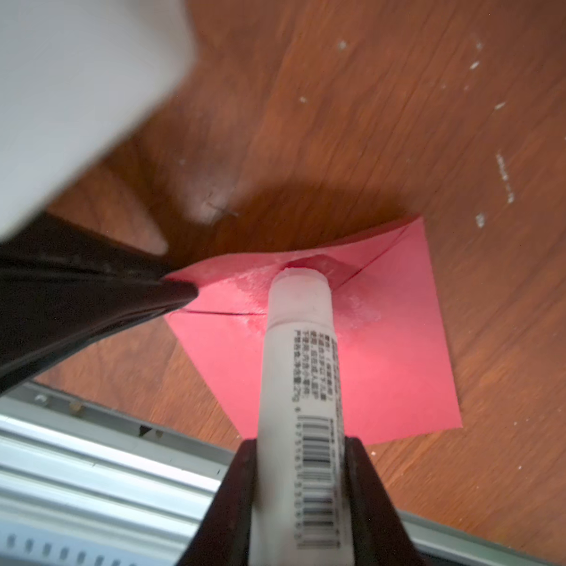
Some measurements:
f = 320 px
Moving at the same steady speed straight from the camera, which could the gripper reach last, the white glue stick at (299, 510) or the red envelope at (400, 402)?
the red envelope
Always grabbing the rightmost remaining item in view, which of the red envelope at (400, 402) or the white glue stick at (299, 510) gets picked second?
the white glue stick
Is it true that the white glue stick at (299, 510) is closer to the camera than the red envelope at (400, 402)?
yes
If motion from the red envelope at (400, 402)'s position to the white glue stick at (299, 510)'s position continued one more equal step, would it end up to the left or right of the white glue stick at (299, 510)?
left
